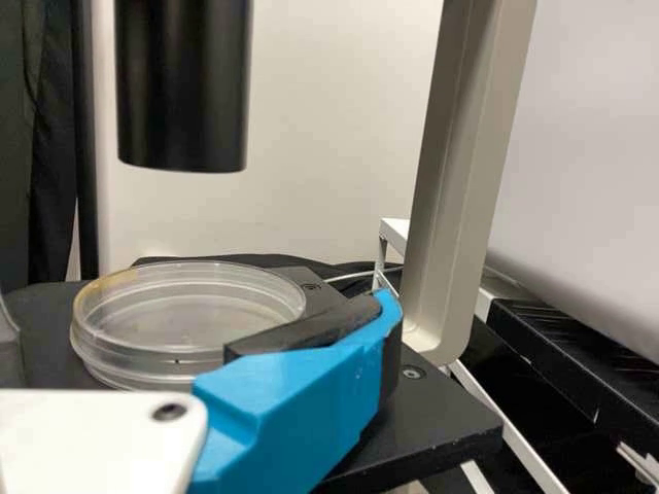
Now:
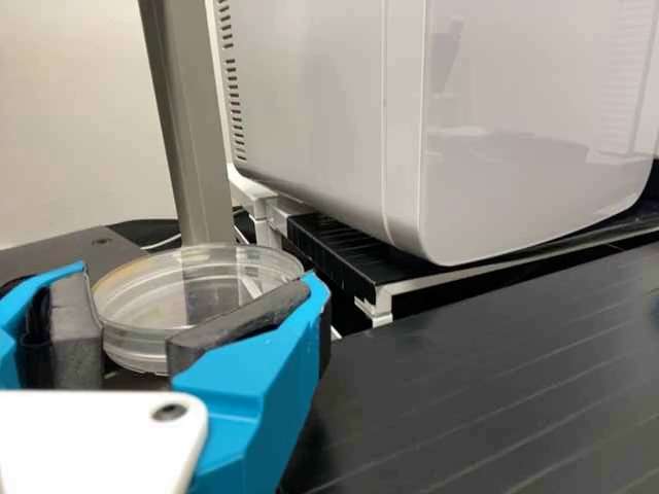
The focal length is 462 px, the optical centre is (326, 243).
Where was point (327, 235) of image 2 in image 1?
[561, 337]
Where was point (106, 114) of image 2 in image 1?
[284, 147]
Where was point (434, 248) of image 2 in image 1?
out of view
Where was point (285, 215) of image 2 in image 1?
[490, 297]
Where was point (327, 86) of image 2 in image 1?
[631, 158]
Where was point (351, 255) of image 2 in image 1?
[615, 380]
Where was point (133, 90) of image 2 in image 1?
[314, 128]
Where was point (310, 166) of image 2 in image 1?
[561, 248]
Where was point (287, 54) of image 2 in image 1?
[560, 112]
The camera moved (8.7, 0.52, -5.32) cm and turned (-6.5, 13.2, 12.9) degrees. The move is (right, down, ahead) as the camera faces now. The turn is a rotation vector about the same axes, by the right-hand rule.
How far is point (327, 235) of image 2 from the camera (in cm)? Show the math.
Match in image 1: (561, 337)
Lens distortion: small
Without the rotation = (561, 337) rotated by (6.5, -13.2, -12.9) degrees = (446, 240)
Disparity in x = 446 - 327 = 119 px
Pixels from centre = 446 - 326 = 120 px
Depth = (focal length · move right - pixels from centre · move ahead) / disparity = (462 · 8.7 - 120 · (-5.32)) / 119 = (4019.4 - (-638.4)) / 119 = 4657.8 / 119 = 39.1 cm
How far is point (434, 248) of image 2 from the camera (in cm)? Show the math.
Match in image 1: out of view, so can't triangulate
Depth ≈ 29.1 cm
